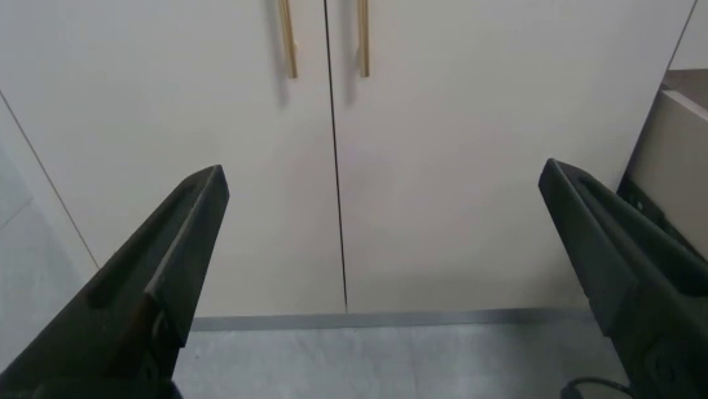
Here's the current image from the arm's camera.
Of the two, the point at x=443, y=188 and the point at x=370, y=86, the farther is the point at x=443, y=188.
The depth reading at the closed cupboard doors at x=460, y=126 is 0.532 m.
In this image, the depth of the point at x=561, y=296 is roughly 0.741 m.
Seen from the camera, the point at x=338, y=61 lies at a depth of 0.477 m.
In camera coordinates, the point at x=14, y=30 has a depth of 0.449 m.
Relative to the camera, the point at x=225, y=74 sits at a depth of 0.484 m.
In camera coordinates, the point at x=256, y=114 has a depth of 0.517 m.
